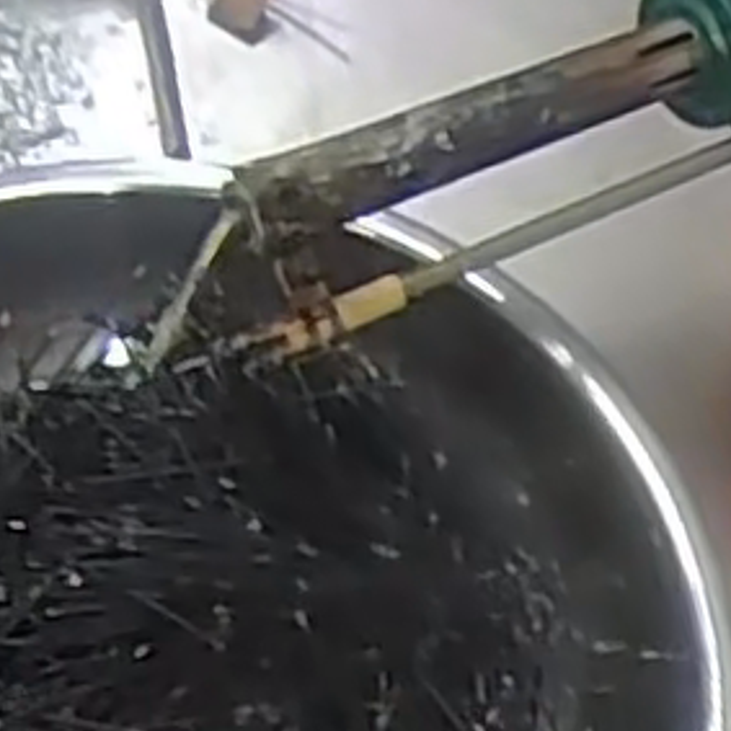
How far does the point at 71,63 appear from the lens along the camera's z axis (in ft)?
1.178

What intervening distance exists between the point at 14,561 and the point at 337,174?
0.292ft

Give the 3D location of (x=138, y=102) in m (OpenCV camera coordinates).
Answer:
(-0.048, -0.055, 0.358)

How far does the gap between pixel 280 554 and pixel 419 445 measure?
3.6 centimetres

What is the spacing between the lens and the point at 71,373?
0.320 meters

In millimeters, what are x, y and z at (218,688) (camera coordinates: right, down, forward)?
(-25, 54, 282)

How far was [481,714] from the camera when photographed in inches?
11.44

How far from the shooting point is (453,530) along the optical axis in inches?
12.12

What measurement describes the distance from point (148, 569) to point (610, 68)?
11.3cm

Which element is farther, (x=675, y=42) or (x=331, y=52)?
(x=331, y=52)

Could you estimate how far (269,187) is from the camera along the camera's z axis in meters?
0.248

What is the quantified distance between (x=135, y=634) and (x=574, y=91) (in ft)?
0.376

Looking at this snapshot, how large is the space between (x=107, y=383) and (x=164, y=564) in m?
0.045

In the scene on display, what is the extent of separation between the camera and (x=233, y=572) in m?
0.291

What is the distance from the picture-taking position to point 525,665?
11.65 inches

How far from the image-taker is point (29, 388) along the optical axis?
320 millimetres

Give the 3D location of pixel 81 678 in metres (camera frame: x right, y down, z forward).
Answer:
(-0.047, 0.052, 0.279)

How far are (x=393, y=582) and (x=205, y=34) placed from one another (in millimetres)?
142

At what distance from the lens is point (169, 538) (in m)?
0.293

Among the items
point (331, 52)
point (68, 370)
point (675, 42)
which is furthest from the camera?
point (331, 52)

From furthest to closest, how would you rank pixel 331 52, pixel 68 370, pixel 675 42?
pixel 331 52 > pixel 68 370 > pixel 675 42
